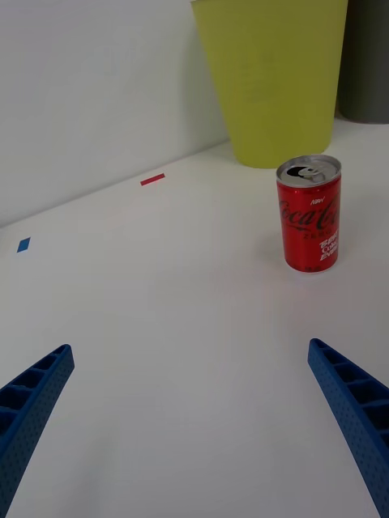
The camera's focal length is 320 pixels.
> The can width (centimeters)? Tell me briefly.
From the image, the width of the can is estimated at 5 cm.
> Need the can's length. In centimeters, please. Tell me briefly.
At its longest, the can measures roughly 11 cm.
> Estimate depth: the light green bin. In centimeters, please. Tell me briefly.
In this image, the depth of the light green bin is roughly 40 cm.
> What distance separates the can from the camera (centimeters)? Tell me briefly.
The estimated depth of the can from the camera is 27 cm.
